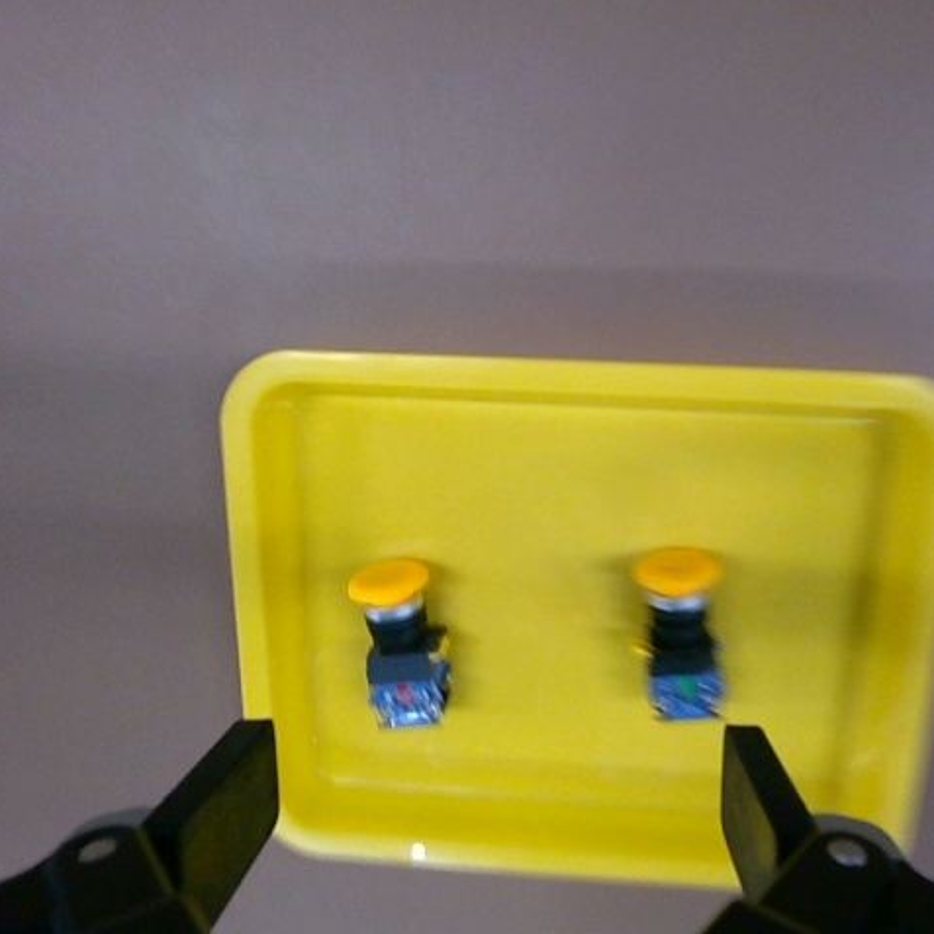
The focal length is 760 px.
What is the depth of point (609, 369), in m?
0.33
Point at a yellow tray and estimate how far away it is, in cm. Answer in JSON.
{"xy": [525, 474], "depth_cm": 36.5}
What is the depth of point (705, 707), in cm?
35.9
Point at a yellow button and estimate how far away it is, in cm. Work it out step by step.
Location: (674, 572)
Edges: (633, 572), (721, 572)
Apparent span = 721 - 633 = 88 px
Actual span ≈ 4.1 cm
Depth = focal length * actual span / apparent span = 760 * 4.1 / 88 = 35.4 cm
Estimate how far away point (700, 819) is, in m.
0.40
